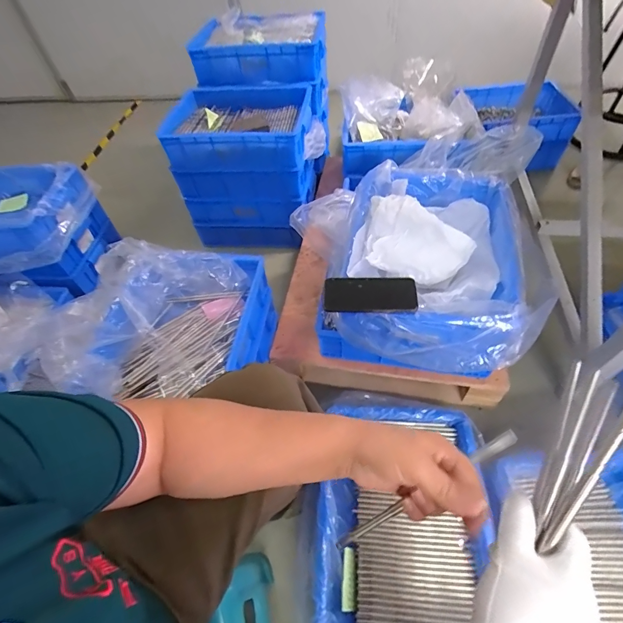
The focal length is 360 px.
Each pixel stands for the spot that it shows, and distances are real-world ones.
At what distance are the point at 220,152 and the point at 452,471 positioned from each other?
995 millimetres

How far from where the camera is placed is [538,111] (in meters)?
1.448

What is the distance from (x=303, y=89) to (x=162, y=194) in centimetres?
62.0

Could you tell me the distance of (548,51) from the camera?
1.107m

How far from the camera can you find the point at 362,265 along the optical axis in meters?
0.706

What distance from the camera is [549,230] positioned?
103.0 centimetres

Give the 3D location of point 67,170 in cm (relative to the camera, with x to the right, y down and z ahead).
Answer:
(-79.7, -46.1, 118.6)

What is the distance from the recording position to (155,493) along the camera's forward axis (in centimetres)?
36.3

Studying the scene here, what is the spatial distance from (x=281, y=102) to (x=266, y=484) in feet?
3.700

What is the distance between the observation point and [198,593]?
1.326ft

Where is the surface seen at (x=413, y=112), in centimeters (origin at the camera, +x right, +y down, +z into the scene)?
(30.4, -59.1, 107.8)

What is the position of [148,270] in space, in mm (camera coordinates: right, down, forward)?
(-353, -88, 787)

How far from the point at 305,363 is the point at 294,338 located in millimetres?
69

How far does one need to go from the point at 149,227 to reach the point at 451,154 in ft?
3.613

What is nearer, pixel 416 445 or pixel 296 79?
pixel 416 445

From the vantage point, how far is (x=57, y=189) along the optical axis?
1123 mm

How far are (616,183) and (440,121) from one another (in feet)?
4.232

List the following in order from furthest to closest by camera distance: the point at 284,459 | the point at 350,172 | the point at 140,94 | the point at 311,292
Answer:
the point at 140,94
the point at 350,172
the point at 311,292
the point at 284,459

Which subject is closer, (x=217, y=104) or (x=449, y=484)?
(x=449, y=484)

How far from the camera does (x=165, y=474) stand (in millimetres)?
353

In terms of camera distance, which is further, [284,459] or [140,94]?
[140,94]

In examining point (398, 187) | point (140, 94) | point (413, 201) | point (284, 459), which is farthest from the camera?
point (140, 94)

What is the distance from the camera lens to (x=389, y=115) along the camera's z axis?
3.469ft
